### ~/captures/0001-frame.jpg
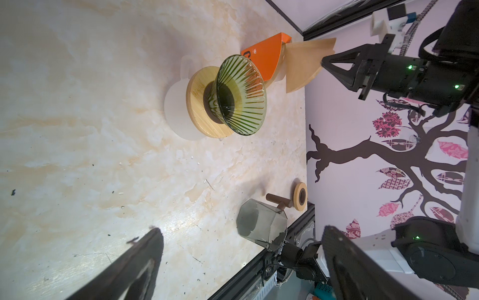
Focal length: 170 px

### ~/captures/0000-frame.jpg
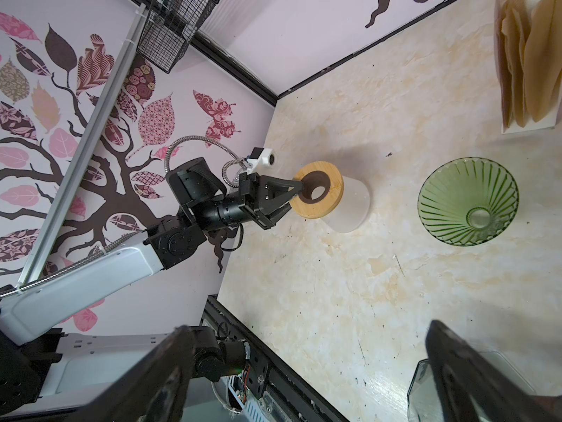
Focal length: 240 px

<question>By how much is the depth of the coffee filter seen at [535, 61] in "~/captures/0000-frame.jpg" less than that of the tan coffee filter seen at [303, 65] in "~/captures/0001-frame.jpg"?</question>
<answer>0.108 m</answer>
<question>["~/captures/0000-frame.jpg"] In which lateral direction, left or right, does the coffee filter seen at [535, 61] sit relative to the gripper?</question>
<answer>right</answer>
